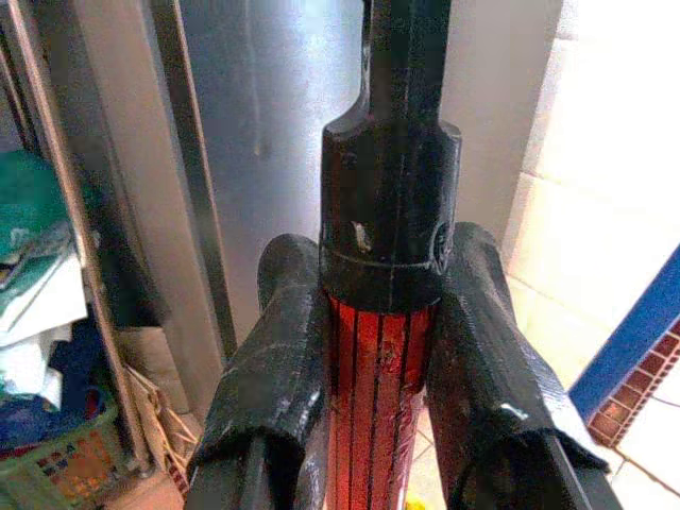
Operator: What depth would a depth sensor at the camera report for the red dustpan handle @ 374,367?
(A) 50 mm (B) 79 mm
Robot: B
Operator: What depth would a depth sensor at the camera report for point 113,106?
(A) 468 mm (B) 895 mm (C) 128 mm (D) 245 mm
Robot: A
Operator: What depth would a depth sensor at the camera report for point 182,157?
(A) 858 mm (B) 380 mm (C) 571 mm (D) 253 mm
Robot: B
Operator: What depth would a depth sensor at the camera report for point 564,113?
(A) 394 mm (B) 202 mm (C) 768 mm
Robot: C
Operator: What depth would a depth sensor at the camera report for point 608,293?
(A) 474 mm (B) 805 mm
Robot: B
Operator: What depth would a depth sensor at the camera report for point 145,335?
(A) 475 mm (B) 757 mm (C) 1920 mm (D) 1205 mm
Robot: B
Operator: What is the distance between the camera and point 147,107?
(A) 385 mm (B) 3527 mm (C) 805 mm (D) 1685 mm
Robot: A
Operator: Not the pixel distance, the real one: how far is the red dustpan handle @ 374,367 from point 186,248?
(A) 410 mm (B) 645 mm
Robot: A
